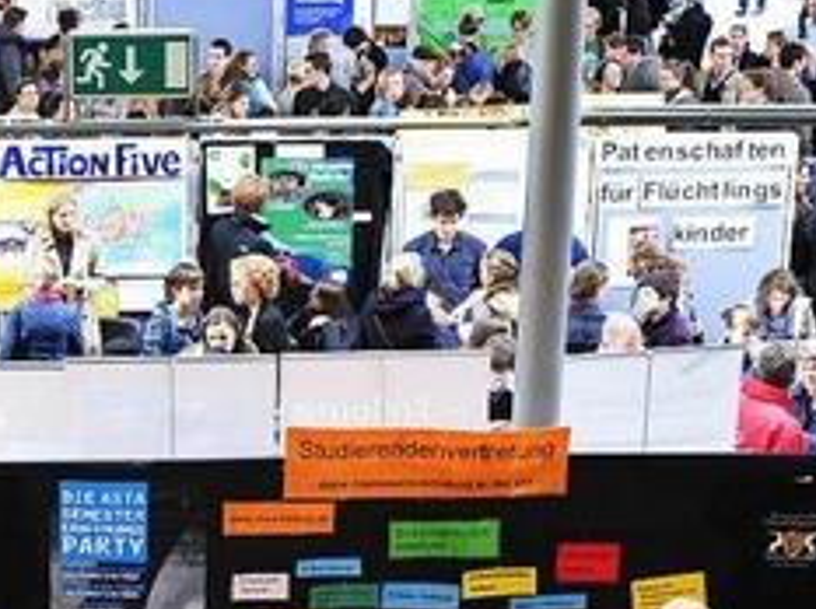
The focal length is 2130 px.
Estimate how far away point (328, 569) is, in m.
7.582
